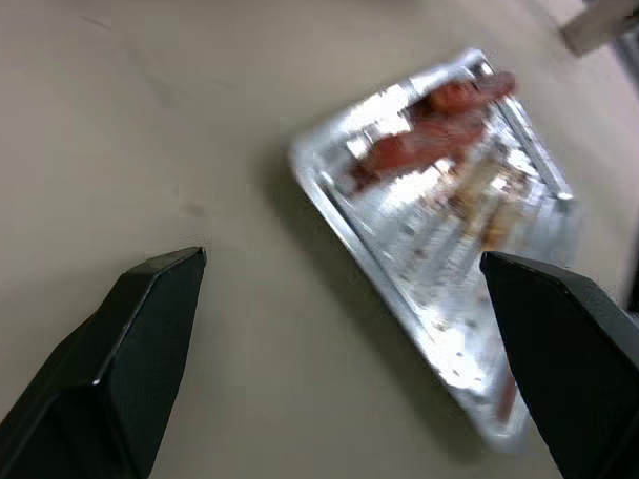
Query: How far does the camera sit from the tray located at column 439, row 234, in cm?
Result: 19.5 cm
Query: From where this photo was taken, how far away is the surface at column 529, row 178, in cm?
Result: 26.7 cm
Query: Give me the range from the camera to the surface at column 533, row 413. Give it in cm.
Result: 7.7 cm
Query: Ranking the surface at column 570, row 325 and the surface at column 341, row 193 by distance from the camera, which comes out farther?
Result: the surface at column 341, row 193
